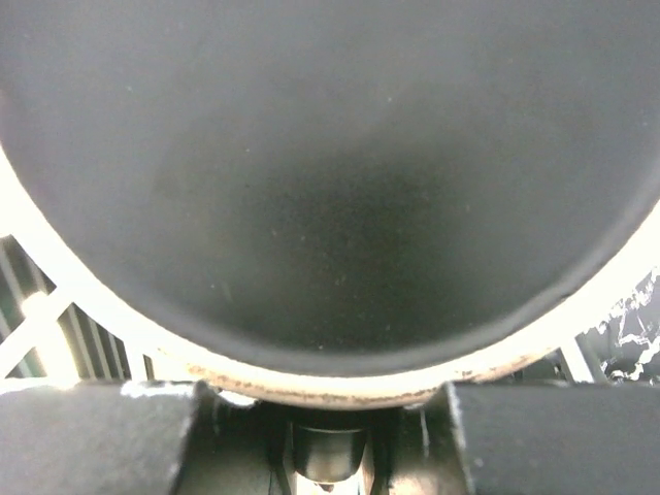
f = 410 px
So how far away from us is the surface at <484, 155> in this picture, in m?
I'd estimate 0.060m.
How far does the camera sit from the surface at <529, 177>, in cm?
About 5.9cm.
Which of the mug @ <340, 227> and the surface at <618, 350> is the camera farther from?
the surface at <618, 350>
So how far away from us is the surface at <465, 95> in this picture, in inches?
Maybe 2.4in.
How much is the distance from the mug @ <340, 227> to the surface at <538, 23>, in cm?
The distance is about 4.2cm.
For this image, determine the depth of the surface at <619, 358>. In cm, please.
Around 47.7cm.
